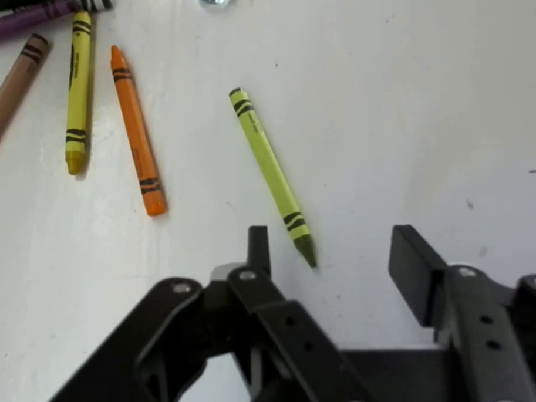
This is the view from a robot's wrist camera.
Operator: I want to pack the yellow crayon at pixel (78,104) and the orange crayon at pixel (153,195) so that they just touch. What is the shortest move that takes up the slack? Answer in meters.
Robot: 0.011 m
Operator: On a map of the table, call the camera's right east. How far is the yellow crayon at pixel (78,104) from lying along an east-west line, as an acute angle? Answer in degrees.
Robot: 85 degrees
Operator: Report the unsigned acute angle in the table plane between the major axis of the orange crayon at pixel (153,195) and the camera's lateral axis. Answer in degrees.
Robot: 72 degrees
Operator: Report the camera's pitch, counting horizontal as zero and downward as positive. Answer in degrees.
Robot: 74 degrees
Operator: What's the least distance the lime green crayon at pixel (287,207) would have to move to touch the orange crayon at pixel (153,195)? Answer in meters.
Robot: 0.043 m
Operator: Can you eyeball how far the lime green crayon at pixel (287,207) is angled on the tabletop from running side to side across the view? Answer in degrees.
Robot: 68 degrees
